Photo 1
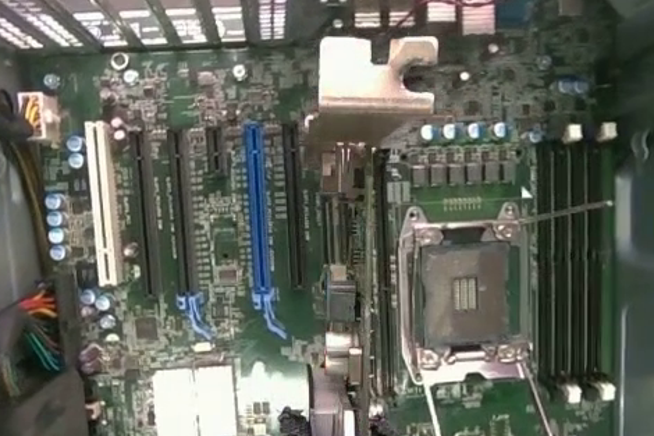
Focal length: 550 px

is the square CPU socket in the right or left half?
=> Right.
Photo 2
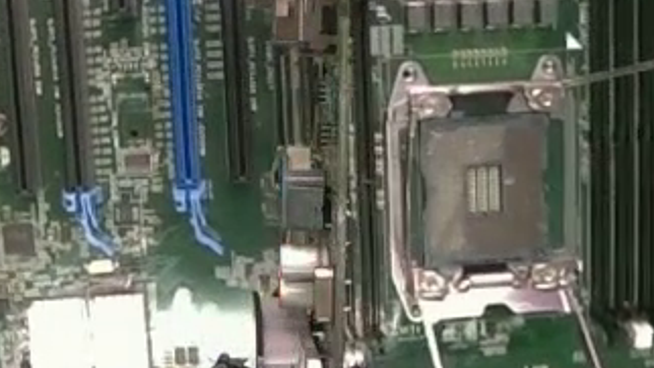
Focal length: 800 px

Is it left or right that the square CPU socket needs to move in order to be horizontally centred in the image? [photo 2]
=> Left.
